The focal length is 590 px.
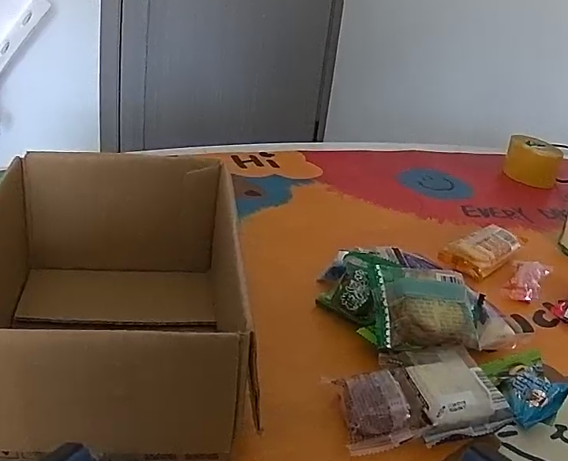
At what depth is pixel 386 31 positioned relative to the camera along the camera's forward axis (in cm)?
184.6

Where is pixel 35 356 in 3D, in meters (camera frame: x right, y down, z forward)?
(-0.110, 0.053, 0.240)

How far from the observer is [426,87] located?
167.4 cm

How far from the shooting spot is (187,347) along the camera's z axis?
0.248 metres

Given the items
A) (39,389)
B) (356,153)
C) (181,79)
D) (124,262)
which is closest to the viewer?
(39,389)

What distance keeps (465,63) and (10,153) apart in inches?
60.26

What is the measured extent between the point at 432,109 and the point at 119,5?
42.59 inches

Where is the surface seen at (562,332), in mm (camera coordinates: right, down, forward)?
(238, 82, 457)

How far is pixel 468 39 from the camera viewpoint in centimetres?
146.6

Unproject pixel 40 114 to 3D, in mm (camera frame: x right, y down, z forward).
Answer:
(-846, -427, 1920)

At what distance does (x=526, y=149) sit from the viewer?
0.752 m

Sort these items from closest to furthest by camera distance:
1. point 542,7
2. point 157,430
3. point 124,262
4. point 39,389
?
point 39,389, point 157,430, point 124,262, point 542,7

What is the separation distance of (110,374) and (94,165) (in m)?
0.203

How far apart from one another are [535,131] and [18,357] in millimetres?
1278

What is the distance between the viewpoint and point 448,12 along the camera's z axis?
153.0cm

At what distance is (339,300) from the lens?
42.7cm

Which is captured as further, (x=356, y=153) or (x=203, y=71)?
(x=203, y=71)

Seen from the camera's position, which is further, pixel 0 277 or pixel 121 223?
pixel 121 223

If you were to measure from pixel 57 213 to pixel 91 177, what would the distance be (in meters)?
0.040

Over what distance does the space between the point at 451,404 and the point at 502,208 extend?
402 millimetres

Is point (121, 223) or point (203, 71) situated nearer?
point (121, 223)

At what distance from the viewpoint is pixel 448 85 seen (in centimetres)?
157.5

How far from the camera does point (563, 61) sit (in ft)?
3.798
